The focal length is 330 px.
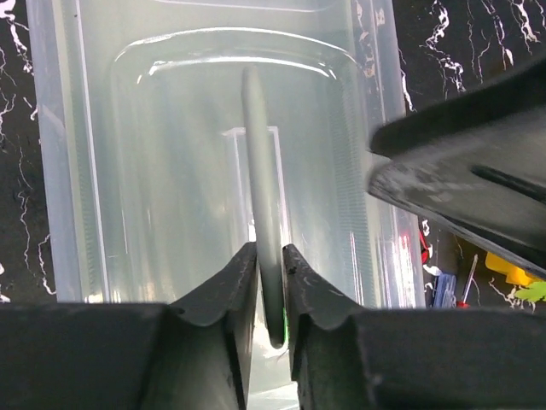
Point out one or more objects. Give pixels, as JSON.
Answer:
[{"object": "thin pale handle", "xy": [258, 171]}]

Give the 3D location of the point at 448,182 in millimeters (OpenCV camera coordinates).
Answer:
(63, -9, 120)

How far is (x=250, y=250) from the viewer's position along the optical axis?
13.1 cm

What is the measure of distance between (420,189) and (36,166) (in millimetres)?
353

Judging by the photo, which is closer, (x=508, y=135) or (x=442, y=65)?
(x=508, y=135)

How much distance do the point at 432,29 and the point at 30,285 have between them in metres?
0.578

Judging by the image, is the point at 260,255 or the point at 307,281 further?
the point at 260,255

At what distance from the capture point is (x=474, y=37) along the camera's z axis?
18.87 inches

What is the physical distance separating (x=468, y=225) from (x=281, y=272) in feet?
0.239

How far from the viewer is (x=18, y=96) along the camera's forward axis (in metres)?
0.322

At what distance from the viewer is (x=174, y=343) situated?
0.121ft

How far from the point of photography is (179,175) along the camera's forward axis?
321mm

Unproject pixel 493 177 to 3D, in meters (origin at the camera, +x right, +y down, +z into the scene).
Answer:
(0.076, -0.011, 0.114)

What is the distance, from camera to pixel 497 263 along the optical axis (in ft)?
1.461

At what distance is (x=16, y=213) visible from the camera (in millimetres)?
319

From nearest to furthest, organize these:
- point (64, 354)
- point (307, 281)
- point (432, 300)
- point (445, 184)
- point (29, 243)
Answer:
1. point (64, 354)
2. point (307, 281)
3. point (445, 184)
4. point (29, 243)
5. point (432, 300)

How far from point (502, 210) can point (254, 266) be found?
92mm

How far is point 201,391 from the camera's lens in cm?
5.1
